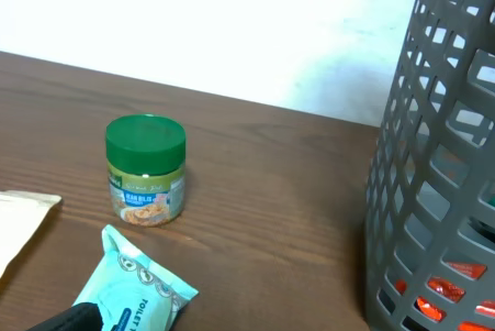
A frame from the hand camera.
In this photo, of the teal wipes packet at (139, 295) and the green-lidded jar at (145, 136), the one closer to the camera is the teal wipes packet.
From the image, the width of the green-lidded jar at (145, 136) is estimated at 6.1 centimeters.
The longest side of the green-lidded jar at (145, 136) is approximately 10.0 centimeters.
